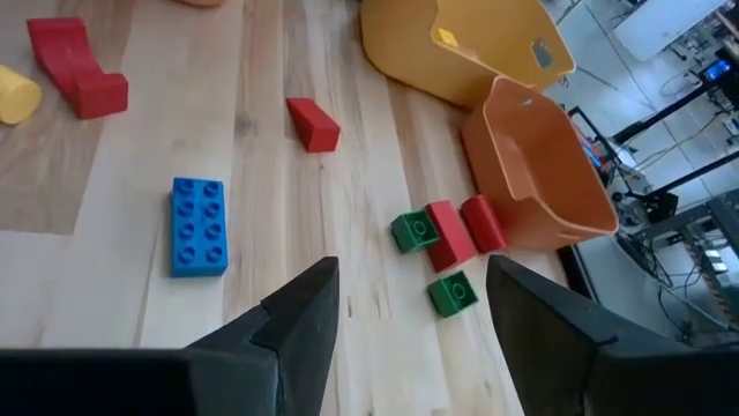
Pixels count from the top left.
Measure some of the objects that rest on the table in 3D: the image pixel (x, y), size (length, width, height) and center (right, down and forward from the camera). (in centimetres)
- blue toy brick: [199, 245]; [6.5, 3.1, 2.4]; [-11.4, 1.5, 24.9] cm
- red curved block: [60, 45]; [6.5, 3.1, 3.1]; [-19.9, -9.2, 25.7] cm
- red curved block: [316, 131]; [6.0, 2.9, 2.3]; [-5.4, -8.2, 35.2] cm
- green toy brick: [415, 231]; [3.6, 3.5, 2.3]; [4.1, 2.4, 34.8] cm

